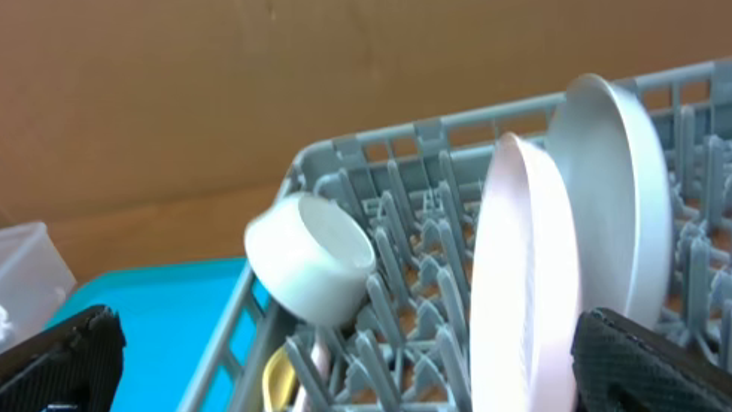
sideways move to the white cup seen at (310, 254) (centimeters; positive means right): -2.9
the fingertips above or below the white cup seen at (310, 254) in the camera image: below
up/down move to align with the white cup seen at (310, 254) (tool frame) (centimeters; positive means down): 14.6
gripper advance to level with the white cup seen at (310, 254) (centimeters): 22.4
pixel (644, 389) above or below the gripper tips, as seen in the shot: below
